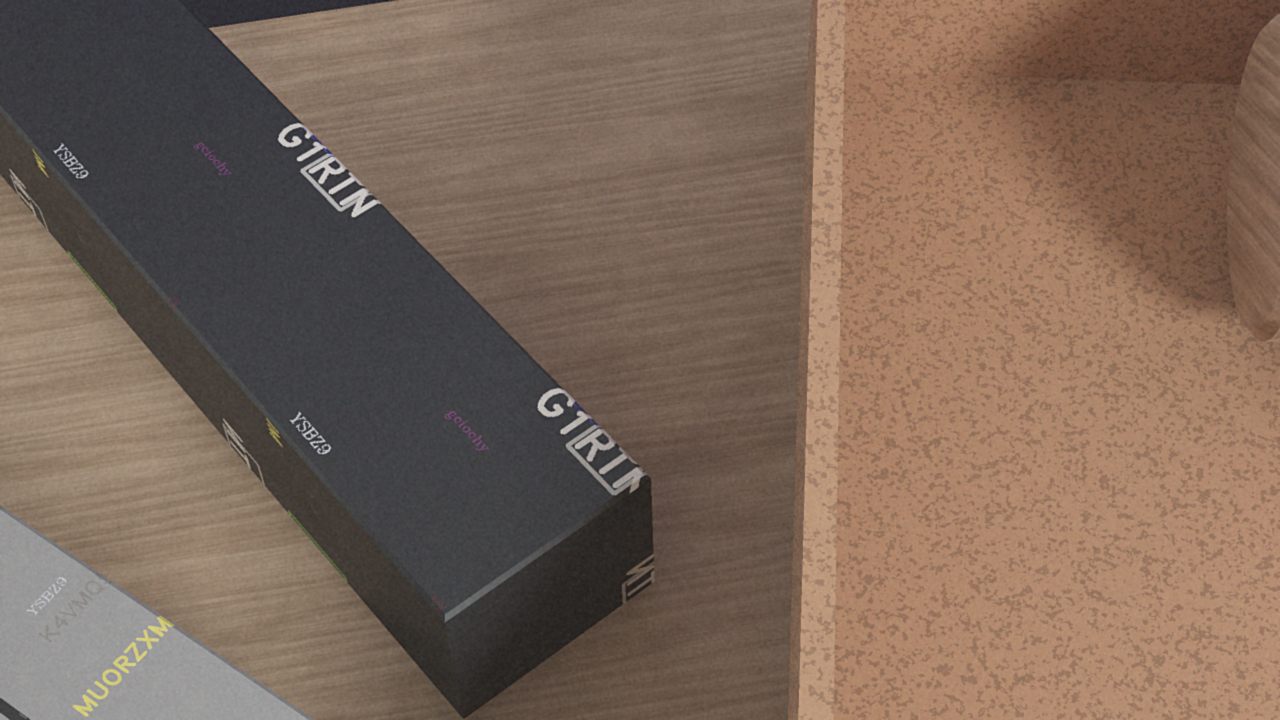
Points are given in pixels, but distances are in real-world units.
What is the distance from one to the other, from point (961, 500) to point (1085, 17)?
0.375 ft

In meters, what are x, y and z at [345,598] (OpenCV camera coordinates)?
(-0.055, 0.044, 0.399)

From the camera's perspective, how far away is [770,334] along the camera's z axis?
0.433 metres

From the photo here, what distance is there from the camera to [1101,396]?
0.419m

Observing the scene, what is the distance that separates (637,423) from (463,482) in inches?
2.36

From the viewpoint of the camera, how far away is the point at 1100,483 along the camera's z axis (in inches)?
16.02

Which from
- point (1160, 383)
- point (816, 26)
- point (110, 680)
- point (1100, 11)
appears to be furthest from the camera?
point (1100, 11)

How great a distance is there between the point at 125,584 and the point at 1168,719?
19.2 centimetres

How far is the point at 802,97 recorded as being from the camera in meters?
0.471

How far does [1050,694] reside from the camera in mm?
381

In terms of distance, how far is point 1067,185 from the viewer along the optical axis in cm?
45.0

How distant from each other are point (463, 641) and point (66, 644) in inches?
2.85

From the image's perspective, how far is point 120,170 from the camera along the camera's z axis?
414 millimetres

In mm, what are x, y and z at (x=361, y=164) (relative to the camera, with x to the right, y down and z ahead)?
(-60, -42, 462)

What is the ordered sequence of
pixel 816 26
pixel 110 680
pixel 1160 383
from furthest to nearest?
pixel 1160 383, pixel 816 26, pixel 110 680

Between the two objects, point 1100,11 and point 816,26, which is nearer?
point 816,26

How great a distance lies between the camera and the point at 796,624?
0.341 meters

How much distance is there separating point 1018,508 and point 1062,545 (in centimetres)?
1.1

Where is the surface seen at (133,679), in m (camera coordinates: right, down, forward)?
(-0.074, 0.046, 0.313)

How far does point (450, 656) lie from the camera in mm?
365

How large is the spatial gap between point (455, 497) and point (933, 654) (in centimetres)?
9.1

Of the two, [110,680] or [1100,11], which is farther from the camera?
[1100,11]
